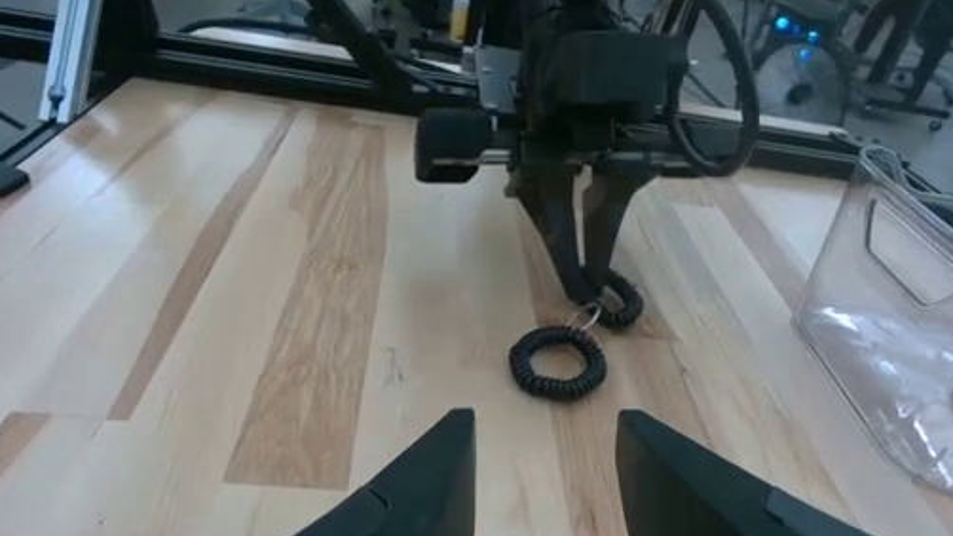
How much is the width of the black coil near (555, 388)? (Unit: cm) 4.9 cm.
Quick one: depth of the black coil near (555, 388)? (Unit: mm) 292 mm.
